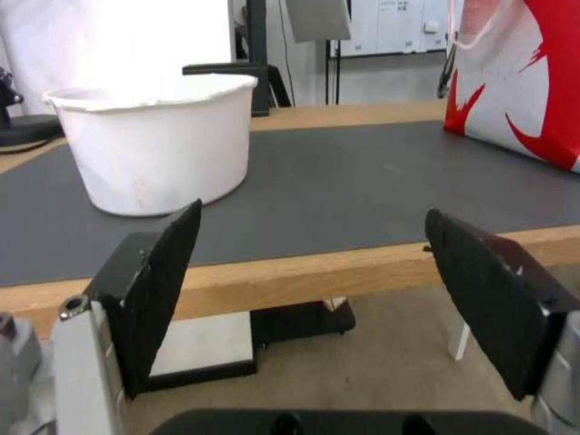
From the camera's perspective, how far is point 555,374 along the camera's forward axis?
2.80 inches

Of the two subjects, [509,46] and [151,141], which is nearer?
[151,141]

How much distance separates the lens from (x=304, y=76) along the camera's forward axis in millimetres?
2953

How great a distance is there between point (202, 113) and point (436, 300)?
1464 millimetres

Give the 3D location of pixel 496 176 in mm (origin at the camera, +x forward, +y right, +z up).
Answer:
(379, 268, 41)

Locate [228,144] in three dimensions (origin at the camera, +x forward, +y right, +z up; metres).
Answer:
(0.322, -0.066, 0.061)

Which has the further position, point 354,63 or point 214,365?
point 354,63

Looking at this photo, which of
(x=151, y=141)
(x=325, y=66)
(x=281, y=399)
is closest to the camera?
(x=151, y=141)

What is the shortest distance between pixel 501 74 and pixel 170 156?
43.9 cm

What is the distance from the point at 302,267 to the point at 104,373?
0.188 meters

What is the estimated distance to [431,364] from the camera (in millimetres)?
1155

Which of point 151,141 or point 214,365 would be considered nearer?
point 151,141

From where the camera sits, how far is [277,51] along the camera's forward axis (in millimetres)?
2827

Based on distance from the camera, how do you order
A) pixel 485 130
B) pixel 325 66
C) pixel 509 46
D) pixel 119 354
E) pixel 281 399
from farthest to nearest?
pixel 325 66 → pixel 281 399 → pixel 485 130 → pixel 509 46 → pixel 119 354

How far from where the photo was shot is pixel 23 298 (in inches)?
8.57

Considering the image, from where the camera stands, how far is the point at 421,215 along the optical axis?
301 mm

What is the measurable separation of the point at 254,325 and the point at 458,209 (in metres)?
1.046

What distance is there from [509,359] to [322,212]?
235 mm

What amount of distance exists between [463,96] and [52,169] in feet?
2.159

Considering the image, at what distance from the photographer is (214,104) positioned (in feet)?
0.945

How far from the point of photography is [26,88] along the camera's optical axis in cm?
74.3

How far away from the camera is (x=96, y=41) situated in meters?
0.737

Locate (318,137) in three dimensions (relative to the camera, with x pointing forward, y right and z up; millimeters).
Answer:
(551, 53, 114)
